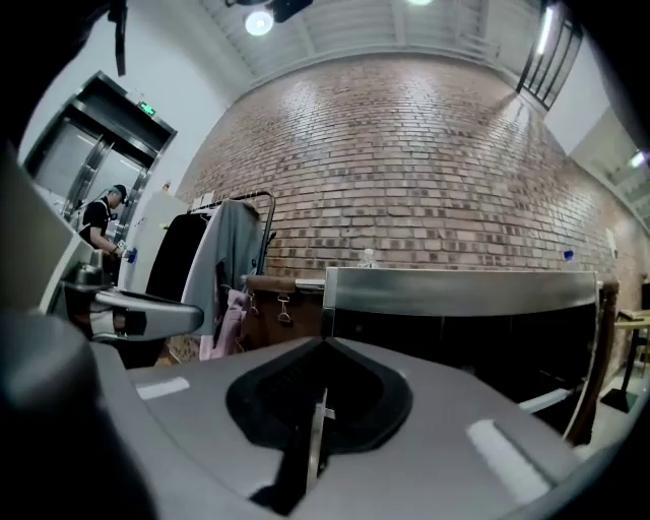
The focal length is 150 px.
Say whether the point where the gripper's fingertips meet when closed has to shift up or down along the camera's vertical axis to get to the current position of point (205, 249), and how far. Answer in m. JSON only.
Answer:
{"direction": "up", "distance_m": 0.091}

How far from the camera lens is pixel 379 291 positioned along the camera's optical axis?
0.255 m

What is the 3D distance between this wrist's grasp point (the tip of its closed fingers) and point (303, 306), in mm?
242

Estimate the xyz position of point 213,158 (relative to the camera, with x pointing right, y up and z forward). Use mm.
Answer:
(-1519, 1376, 1586)

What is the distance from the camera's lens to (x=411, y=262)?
67.6 cm

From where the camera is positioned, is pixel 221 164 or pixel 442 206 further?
pixel 221 164

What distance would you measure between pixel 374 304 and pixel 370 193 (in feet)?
2.444

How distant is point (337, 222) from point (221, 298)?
2.165ft

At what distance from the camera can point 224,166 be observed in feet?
4.602

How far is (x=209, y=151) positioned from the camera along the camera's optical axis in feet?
5.723

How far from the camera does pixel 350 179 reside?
0.874 meters

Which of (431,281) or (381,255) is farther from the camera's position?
(381,255)

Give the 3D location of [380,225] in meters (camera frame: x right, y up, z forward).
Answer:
(0.282, 0.177, 0.759)

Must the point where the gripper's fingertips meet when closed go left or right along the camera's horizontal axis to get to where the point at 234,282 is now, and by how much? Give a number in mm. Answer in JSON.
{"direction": "left", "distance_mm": 366}

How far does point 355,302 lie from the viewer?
0.266 m

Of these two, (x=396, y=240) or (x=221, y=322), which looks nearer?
(x=221, y=322)

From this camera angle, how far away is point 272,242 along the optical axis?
93.5 centimetres

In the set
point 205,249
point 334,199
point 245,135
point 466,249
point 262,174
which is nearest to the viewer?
point 205,249

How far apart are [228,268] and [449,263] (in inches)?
38.40

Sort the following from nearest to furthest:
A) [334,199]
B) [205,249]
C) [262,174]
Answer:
[205,249] → [334,199] → [262,174]

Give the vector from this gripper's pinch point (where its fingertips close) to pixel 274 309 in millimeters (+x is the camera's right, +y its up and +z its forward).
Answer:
(-116, -65, 245)

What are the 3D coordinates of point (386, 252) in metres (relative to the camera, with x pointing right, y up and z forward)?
(0.297, 0.039, 0.722)

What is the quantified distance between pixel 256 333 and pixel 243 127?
2579 millimetres

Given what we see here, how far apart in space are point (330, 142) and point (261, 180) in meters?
0.620

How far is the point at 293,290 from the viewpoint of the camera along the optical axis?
325 millimetres

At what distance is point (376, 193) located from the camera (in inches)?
31.74

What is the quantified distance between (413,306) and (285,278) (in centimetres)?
26.0
